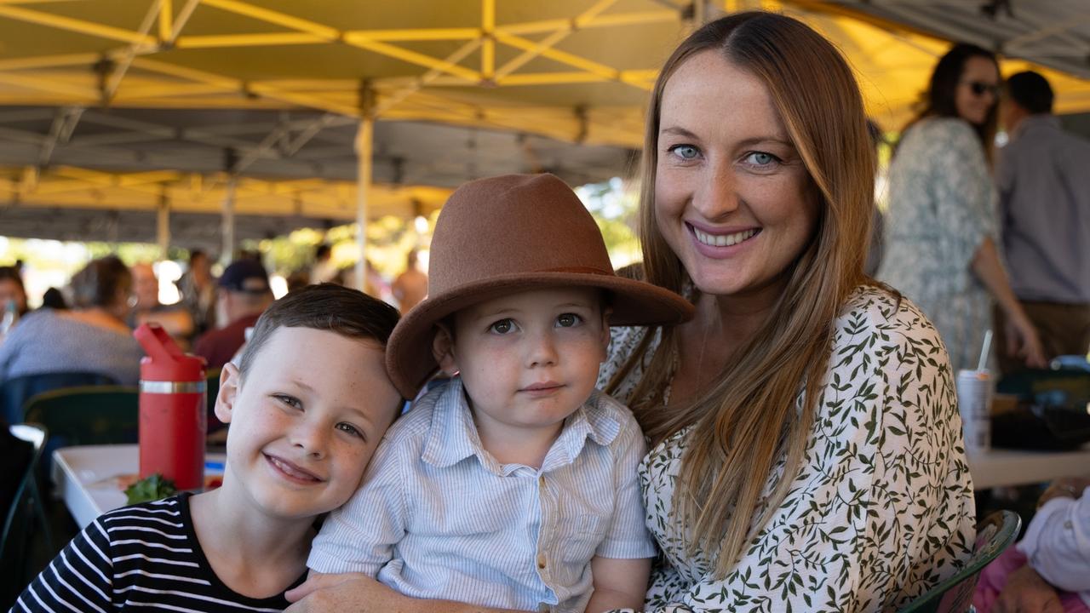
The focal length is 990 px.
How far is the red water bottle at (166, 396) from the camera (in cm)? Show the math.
Opposite edges: (169, 335), (175, 488)
Actual size ~ 31.6 cm
Size in pixels = sqrt((175 - 169)**2 + (488 - 335)**2) = 153 px
Depth = focal length * actual size / size in pixels = 990 * 31.6 / 153 = 204.5 cm
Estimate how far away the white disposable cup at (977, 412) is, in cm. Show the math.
Opposite edges: (975, 369), (975, 454)
Actual size ~ 23.3 cm
Size in pixels = 454 - 369 = 85 px
Depth = focal length * actual size / size in pixels = 990 * 23.3 / 85 = 271.4 cm
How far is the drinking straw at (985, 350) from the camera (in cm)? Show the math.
Opposite edges: (990, 329), (981, 371)
Actual size ~ 12.8 cm
Size in pixels = sqrt((990 - 981)**2 + (371 - 329)**2) = 43 px
Depth = focal length * actual size / size in pixels = 990 * 12.8 / 43 = 294.7 cm
